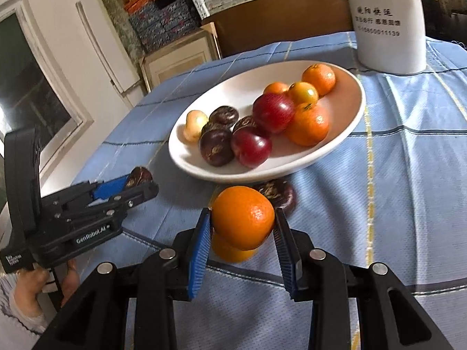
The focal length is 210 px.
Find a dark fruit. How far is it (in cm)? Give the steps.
Location: (216, 150)
Opposite edges: (214, 129), (218, 166)
Span in pixels = sqrt((218 - 214)^2 + (166 - 129)^2) = 37 px
Actual span ≈ 3.9 cm
Depth = focal length * actual span / span in pixels = 210 * 3.9 / 37 = 22.1 cm
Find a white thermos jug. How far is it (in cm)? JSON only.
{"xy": [389, 48], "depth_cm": 24.2}
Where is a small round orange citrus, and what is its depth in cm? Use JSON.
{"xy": [319, 75], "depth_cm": 24.9}
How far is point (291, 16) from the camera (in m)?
0.897
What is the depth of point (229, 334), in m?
0.116
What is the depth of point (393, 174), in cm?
16.0
